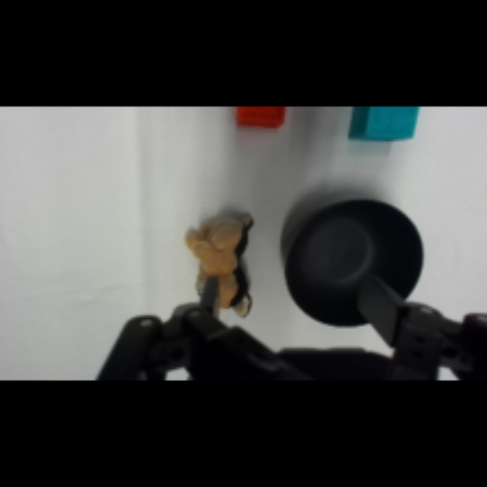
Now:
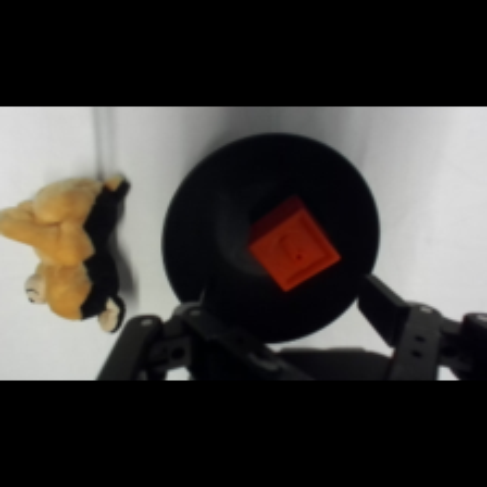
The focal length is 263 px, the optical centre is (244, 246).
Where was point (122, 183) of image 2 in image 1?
[250, 222]
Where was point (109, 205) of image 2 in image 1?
[245, 236]
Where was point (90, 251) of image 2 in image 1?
[235, 265]
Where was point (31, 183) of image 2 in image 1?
[191, 220]
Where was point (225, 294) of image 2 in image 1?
[311, 294]
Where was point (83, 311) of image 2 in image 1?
[231, 303]
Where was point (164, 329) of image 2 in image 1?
on the gripper
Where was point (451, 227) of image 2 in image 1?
[471, 250]
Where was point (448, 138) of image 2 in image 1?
[470, 190]
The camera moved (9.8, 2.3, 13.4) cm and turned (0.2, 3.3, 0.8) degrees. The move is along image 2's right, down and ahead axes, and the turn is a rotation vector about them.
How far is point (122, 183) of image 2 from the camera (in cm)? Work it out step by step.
Same point in image 1: (250, 222)
Lens distortion: small
With the camera's turn undone = (250, 222) rotated by (-0.2, -3.3, -0.8) degrees = (235, 223)
Parallax in x = 235 - 122 = 113 px
Pixels from centre = 235 - 244 = -9 px
Depth = (focal length * move right - pixels from centre * move ahead) / parallax = (263 * 9.8 - (-9) * 13.4) / 113 = (2577.4 - (-120.6)) / 113 = 2698 / 113 = 23.9 cm
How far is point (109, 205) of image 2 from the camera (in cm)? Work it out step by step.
Same point in image 1: (245, 236)
Lens distortion: small
With the camera's turn undone = (245, 236) rotated by (-0.2, -3.3, -0.8) degrees = (230, 237)
Parallax in x = 230 - 109 = 121 px
Pixels from centre = 230 - 244 = -14 px
Depth = (focal length * move right - pixels from centre * move ahead) / parallax = (263 * 9.8 - (-14) * 13.4) / 121 = (2577.4 - (-187.6)) / 121 = 2765 / 121 = 22.9 cm
